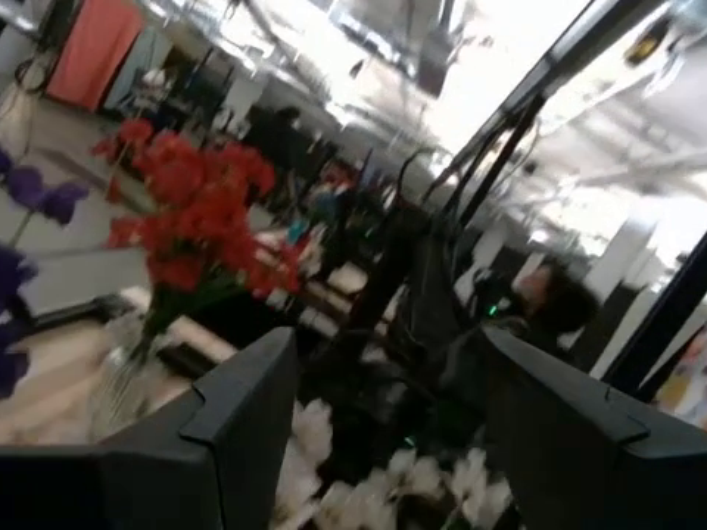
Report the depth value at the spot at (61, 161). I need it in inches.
about 163.7 in
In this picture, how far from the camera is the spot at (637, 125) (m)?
about 3.667 m
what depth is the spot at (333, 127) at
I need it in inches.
about 195.2 in
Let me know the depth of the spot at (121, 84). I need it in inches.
about 190.3 in
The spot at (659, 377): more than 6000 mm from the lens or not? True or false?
false
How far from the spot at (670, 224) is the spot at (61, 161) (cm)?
about 518.2 cm
